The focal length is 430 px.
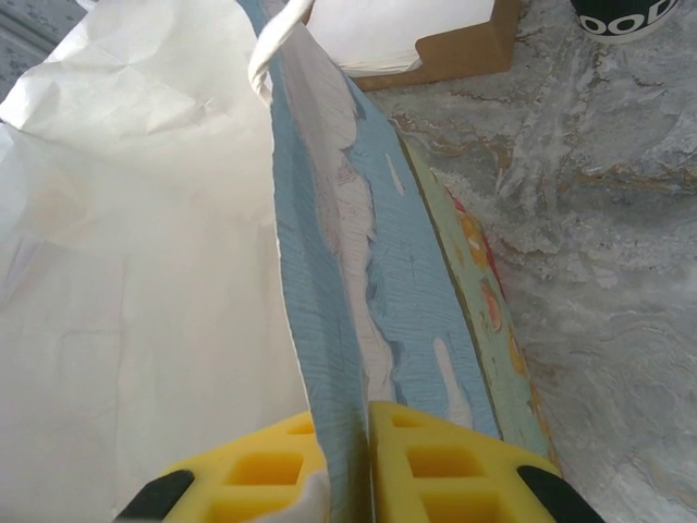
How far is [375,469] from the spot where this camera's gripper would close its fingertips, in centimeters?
2.4

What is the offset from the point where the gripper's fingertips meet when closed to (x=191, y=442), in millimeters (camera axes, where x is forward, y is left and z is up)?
(82, 67, -40)

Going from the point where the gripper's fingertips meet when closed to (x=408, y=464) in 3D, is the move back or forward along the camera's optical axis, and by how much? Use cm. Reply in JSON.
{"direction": "back", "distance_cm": 2.9}

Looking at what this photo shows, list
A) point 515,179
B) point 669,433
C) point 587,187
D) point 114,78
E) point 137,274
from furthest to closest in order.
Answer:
point 515,179, point 587,187, point 669,433, point 137,274, point 114,78

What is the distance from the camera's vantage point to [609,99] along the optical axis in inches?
11.64

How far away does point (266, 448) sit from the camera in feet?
0.234

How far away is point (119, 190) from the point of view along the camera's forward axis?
0.184m

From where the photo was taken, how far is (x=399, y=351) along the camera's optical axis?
0.123 m

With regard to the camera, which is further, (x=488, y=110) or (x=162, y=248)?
(x=488, y=110)

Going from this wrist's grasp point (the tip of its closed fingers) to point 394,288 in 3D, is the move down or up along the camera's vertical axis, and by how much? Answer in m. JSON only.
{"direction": "up", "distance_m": 0.027}

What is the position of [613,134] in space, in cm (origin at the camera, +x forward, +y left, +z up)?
(28.9, -18.1, 8.7)

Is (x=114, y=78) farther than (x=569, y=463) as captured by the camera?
No

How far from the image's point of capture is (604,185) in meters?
0.285

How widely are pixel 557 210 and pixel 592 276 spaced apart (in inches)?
2.04

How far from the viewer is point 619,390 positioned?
0.254 m

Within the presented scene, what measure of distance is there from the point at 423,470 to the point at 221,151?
0.164m

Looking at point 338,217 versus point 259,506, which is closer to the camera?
point 259,506

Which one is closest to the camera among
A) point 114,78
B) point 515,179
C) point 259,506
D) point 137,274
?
point 259,506

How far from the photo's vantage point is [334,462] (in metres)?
0.065

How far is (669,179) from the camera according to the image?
0.871 feet

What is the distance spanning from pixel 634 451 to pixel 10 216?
1.074 feet

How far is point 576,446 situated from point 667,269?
0.396ft

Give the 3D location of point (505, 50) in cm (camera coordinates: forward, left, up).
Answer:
(32.9, -12.2, 16.5)

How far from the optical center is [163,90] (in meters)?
0.162

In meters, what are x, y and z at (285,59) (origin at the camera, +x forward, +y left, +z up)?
(0.105, 0.016, 0.050)

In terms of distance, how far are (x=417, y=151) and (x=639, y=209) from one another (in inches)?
6.87

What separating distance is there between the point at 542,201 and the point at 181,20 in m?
0.257
